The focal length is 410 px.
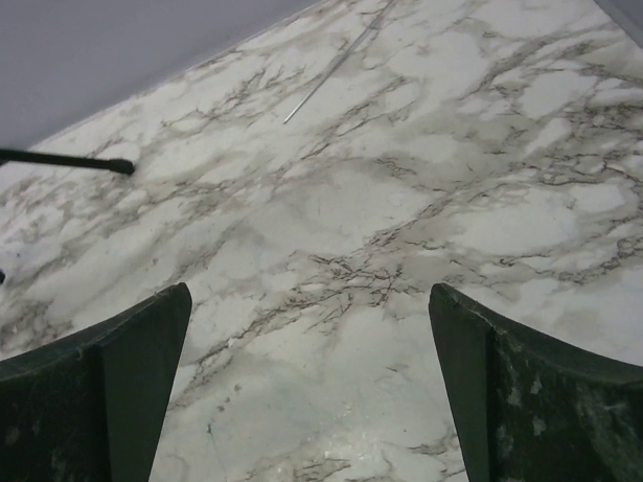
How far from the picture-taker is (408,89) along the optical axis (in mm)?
386

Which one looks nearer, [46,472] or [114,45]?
[46,472]

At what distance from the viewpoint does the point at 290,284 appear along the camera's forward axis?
1.101 feet

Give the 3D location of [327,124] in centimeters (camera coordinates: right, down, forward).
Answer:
(0.6, -11.5, 40.5)

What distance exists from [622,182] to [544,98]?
9.5 centimetres

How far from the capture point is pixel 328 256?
0.334 m

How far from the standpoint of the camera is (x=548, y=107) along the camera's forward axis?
32.2 centimetres

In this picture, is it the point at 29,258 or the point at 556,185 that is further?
the point at 29,258

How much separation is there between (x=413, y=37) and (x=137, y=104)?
1.244 feet

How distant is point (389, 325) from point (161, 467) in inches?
7.93

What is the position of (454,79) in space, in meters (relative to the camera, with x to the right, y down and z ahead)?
(0.121, -0.147, 0.371)

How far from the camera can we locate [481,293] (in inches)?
10.87

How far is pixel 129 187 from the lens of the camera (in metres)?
0.481

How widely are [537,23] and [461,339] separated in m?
0.370

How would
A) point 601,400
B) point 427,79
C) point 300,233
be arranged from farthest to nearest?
point 427,79 > point 300,233 > point 601,400

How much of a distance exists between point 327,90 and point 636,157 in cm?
27.7

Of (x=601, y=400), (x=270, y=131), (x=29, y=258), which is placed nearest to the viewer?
(x=601, y=400)

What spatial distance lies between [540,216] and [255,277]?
0.226 metres

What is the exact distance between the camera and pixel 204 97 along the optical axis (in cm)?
50.8

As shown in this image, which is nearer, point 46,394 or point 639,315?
point 46,394

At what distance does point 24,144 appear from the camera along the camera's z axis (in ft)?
2.067

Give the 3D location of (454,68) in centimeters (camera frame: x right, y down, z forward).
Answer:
(12.3, -16.0, 37.7)

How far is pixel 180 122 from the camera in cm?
50.2
